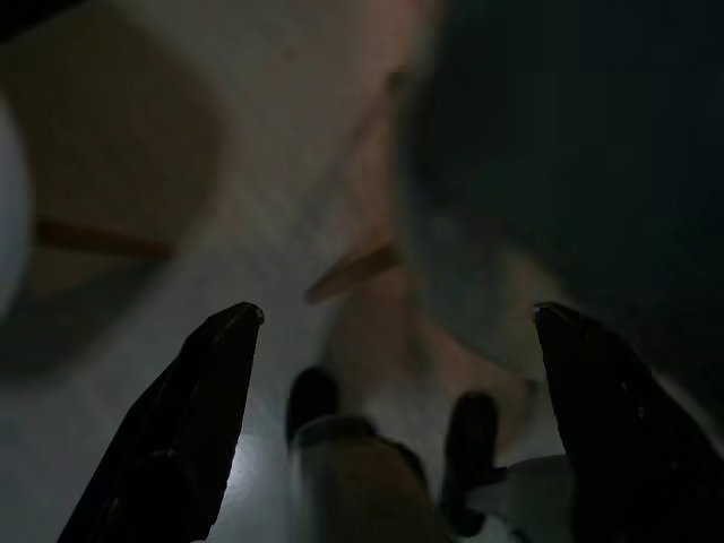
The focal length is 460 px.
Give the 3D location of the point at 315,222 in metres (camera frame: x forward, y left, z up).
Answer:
(0.637, 0.070, 0.066)

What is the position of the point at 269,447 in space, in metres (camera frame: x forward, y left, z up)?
(0.602, 0.126, -0.232)

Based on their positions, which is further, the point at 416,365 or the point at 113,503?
the point at 416,365

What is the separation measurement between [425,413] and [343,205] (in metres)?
0.31

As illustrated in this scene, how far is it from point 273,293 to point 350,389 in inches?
6.48

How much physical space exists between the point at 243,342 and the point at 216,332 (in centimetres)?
1.2

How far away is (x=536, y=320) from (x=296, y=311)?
52.1 centimetres

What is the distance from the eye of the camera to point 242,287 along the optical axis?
2.028ft

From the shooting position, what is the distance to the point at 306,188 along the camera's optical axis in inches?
25.45

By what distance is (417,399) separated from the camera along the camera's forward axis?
0.62m

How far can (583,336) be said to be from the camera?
9.0 cm

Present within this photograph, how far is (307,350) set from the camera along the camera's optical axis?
24.23 inches

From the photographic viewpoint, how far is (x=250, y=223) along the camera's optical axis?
0.63m

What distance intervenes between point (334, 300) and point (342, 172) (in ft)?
0.60

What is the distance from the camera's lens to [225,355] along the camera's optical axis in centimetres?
9.0

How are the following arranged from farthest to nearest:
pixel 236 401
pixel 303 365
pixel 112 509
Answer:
pixel 303 365, pixel 236 401, pixel 112 509

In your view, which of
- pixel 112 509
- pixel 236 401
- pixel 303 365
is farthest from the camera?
pixel 303 365

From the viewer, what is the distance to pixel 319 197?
64.5cm

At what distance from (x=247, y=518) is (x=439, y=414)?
284mm

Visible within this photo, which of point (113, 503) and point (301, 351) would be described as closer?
point (113, 503)

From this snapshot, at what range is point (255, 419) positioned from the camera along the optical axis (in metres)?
0.60

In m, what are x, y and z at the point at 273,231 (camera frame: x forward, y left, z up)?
(0.627, 0.126, 0.053)

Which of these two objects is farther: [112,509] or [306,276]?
[306,276]
